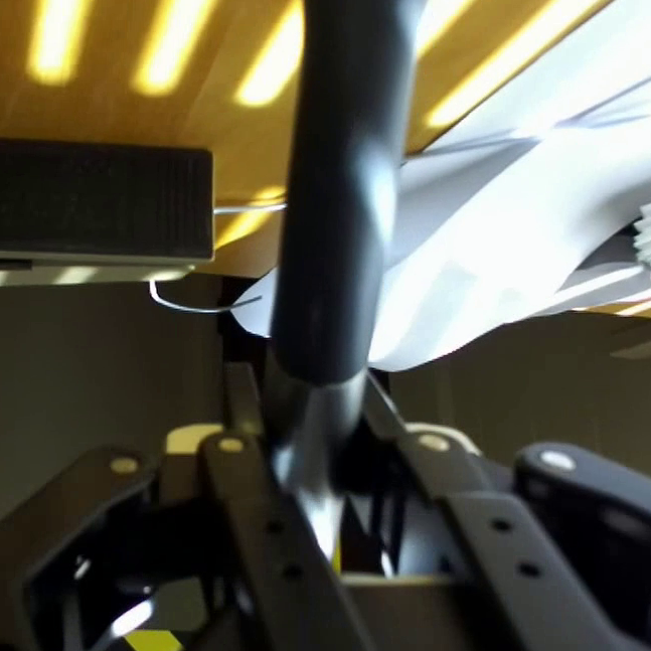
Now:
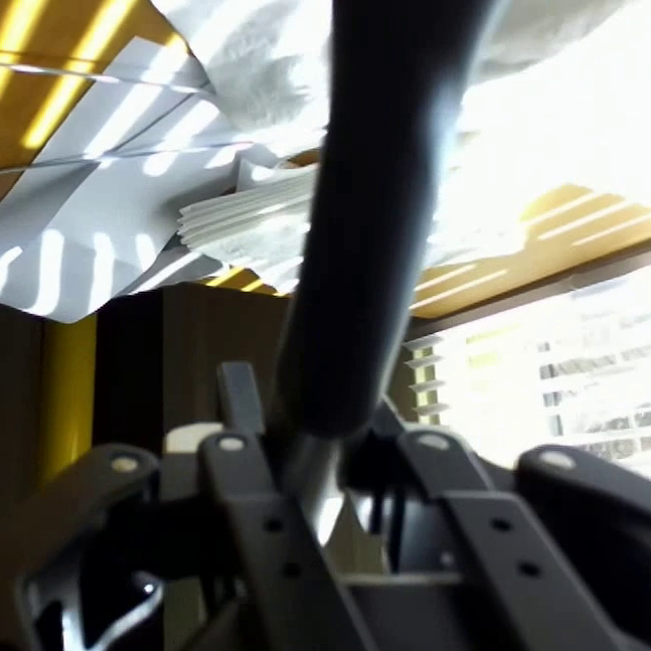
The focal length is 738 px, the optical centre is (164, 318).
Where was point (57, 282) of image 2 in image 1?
[411, 316]
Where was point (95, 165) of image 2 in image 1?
[530, 145]
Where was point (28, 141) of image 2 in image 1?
[435, 116]
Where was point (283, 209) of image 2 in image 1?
out of view
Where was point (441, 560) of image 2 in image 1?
on the gripper
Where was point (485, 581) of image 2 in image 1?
on the gripper
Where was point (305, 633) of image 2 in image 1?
on the gripper
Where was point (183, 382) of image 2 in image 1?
[425, 410]
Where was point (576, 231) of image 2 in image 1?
out of view
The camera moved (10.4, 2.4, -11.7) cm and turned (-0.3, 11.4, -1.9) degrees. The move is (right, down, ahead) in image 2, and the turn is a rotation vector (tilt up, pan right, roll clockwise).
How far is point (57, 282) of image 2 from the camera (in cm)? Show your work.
Same point in image 1: (411, 316)
Lens distortion: small
Corrected for the turn = (411, 316) rotated by (0.3, -11.4, 1.9) degrees = (256, 318)
Disparity in x = 256 - 57 = 199 px
Pixels from centre = 256 - 164 = 92 px
Depth = (focal length * move right - pixels from centre * move ahead) / disparity = (738 * 10.4 - 92 * (-11.7)) / 199 = (7675.2 - (-1076.4)) / 199 = 8751.6 / 199 = 44.0 cm
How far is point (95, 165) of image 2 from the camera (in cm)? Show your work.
Same point in image 1: (530, 145)
Lens distortion: small
Corrected for the turn = (530, 145) rotated by (0.3, -11.4, 1.9) degrees = (367, 163)
Disparity in x = 367 - 95 = 272 px
Pixels from centre = 367 - 164 = 203 px
Depth = (focal length * move right - pixels from centre * move ahead) / disparity = (738 * 10.4 - 203 * (-11.7)) / 272 = (7675.2 - (-2375.1)) / 272 = 10050.3 / 272 = 36.9 cm
